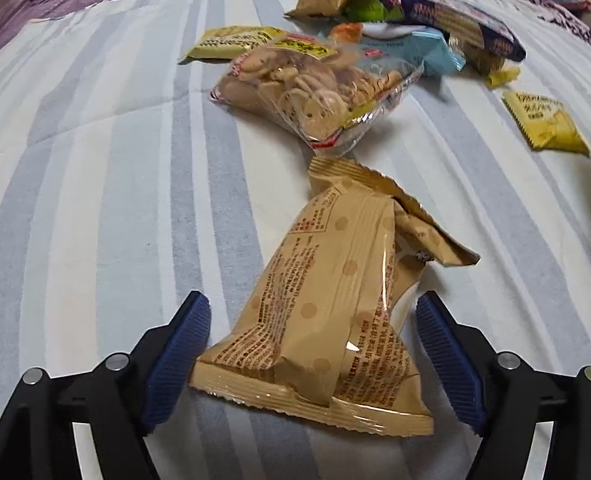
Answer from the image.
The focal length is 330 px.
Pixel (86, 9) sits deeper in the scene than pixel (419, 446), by 30.5 centimetres.
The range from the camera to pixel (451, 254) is 11.5 centimetres.
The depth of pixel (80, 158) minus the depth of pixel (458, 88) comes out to -3.4 centimetres.
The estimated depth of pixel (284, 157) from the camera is 15.9 centimetres.
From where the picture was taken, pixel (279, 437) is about 10.3 centimetres away.
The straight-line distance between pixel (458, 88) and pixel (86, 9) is 65.1 centimetres.
